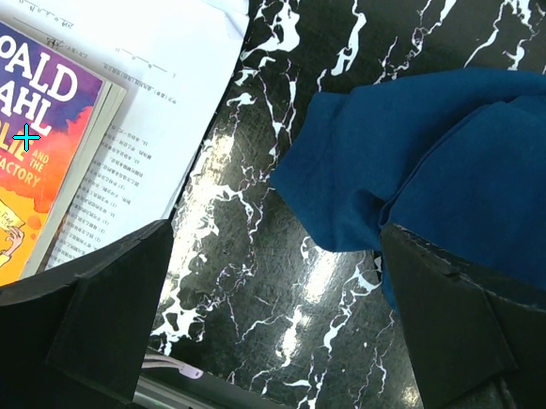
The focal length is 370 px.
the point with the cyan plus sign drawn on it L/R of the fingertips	Left
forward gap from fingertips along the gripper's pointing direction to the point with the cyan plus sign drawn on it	115 mm
